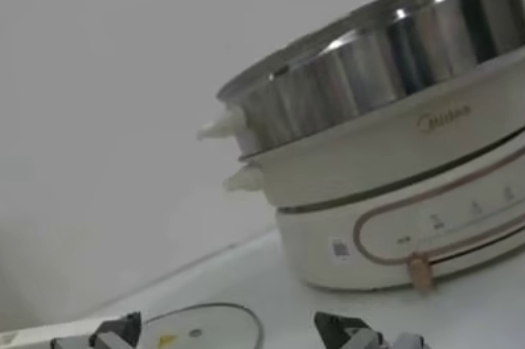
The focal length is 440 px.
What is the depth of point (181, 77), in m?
0.73
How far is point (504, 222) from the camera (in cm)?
31.6
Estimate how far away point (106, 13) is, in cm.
70.1
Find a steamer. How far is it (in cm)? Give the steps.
Pixel: (376, 62)
Endpoints: (339, 19), (467, 267)
Size in the image = √((467 - 339)² + (267 - 19)²) = 279 px
Actual size ≈ 20.8 cm
Distance = focal length · actual size / size in the image = 440 · 20.8 / 279 = 32.8 cm
